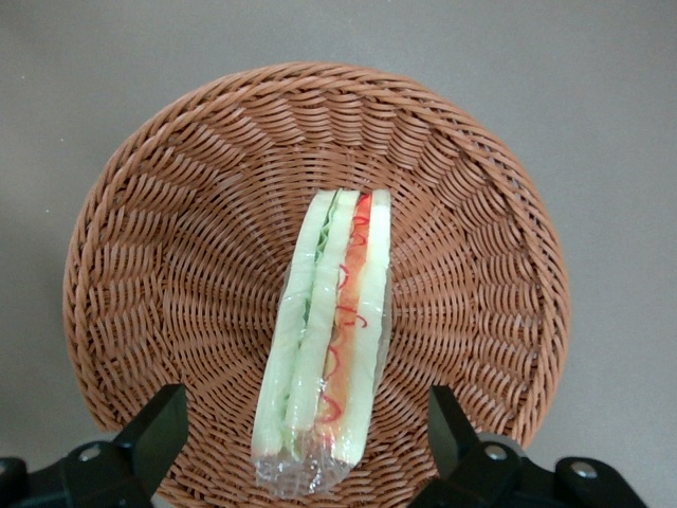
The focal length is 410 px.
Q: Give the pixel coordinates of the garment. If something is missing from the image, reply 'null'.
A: null
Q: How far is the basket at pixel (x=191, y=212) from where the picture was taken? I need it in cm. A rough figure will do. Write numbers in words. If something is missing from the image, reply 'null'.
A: twenty-seven centimetres
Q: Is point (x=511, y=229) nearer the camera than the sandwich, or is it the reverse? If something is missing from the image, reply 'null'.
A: the sandwich
